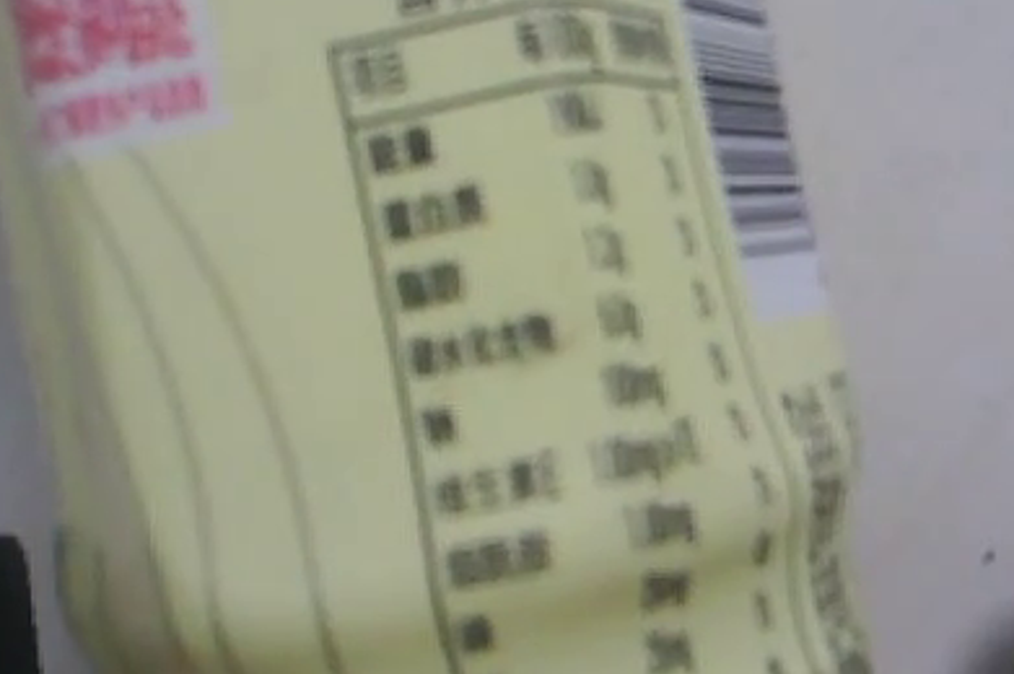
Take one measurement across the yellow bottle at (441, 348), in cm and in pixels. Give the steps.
Physical size ≈ 5.3 cm
Endpoints: (46, 427), (815, 275)
Size in pixels = √((815 - 46)² + (427 - 275)²) = 784 px
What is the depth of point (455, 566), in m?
0.071
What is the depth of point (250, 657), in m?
0.072
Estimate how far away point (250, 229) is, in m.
0.073
